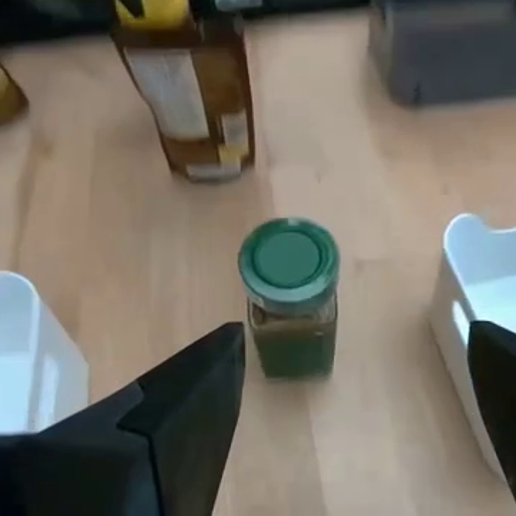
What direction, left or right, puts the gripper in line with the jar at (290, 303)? left
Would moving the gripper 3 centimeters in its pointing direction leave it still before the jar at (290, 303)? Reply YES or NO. YES
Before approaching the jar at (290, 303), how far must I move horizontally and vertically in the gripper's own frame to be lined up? left 2.1 centimeters / down 3.0 centimeters
